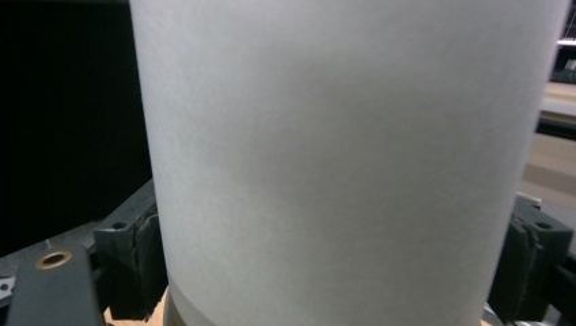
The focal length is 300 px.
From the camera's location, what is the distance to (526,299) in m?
0.066

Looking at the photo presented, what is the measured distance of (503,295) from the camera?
7.1 cm

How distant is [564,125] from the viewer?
0.813 m
